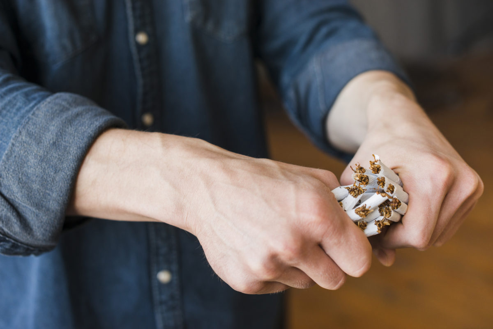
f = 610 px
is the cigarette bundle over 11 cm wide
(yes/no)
No.
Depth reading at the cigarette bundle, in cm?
Approx. 40.1 cm.
